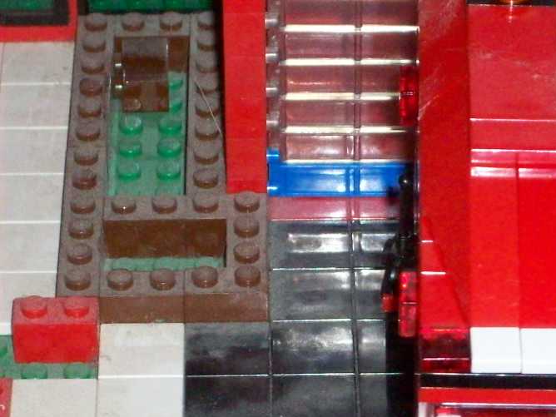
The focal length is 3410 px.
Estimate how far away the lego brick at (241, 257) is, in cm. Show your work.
Edge pixels: (227, 194), (229, 322)
Physical span ≈ 2.5 cm
Apparent span = √((229 − 227)² + (322 − 194)²) = 128 px
Distance = focal length × physical span / apparent span = 3410 × 2.5 / 128 = 66.6 cm
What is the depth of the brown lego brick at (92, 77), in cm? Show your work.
Edge pixels: (95, 15), (86, 146)
Physical span ≈ 2.7 cm
Apparent span = √((95 − 86)² + (146 − 15)²) = 131 px
Distance = focal length × physical span / apparent span = 3410 × 2.7 / 131 = 70.3 cm
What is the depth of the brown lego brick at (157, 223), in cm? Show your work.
Edge pixels: (102, 227), (227, 226)
Physical span ≈ 2.4 cm
Apparent span = √((227 − 102)² + (227 − 226)²) = 125 px
Distance = focal length × physical span / apparent span = 3410 × 2.4 / 125 = 65.5 cm
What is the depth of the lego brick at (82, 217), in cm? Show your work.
Edge pixels: (88, 142), (77, 294)
Physical span ≈ 3.0 cm
Apparent span = √((88 − 77)² + (294 − 142)²) = 152 px
Distance = focal length × physical span / apparent span = 3410 × 3.0 / 152 = 67.3 cm
